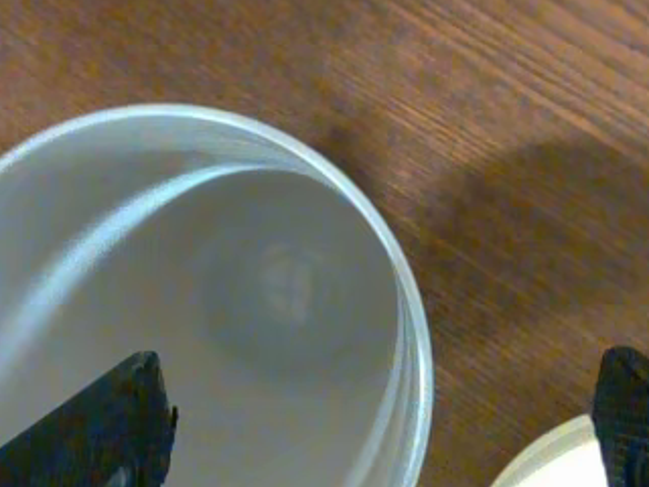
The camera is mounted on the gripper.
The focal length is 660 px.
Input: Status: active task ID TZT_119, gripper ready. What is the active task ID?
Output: TZT_119
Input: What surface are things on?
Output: A brown wood-grain surface
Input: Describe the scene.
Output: A translucent, round, open container is seen from above on a brown wood-grain surface. Part of a pale, round-edged object shows at the bottom right. Dark gripper fingers reach in at the lower left and lower right.
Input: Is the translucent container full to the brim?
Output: No, it looks empty.
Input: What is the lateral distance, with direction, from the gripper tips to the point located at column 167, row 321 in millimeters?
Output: left 56
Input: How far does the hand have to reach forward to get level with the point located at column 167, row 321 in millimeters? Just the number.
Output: 60
